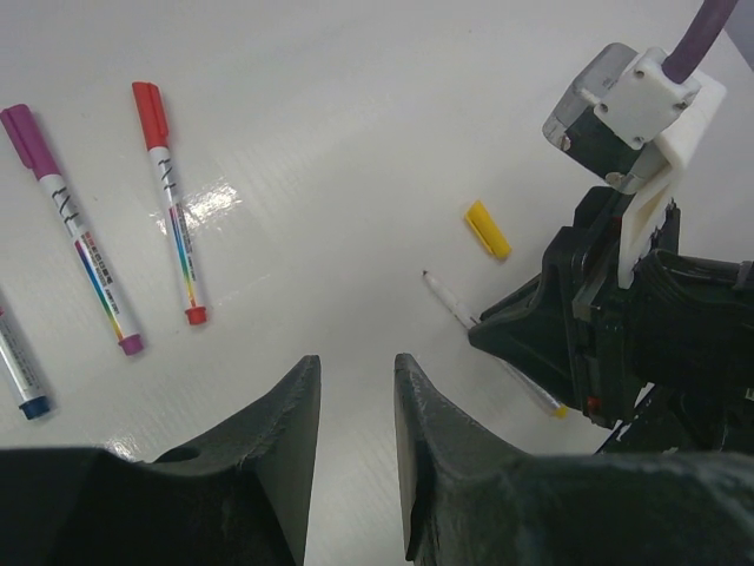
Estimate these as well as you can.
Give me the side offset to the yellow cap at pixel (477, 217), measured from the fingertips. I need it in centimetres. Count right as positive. 7.3
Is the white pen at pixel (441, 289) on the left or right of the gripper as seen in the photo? right
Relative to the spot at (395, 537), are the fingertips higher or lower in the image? higher
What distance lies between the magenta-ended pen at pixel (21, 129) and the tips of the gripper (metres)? 0.217
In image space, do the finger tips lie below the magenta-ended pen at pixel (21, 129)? yes
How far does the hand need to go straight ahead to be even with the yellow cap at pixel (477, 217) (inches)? 6.3
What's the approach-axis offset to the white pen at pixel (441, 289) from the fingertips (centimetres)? 11.4
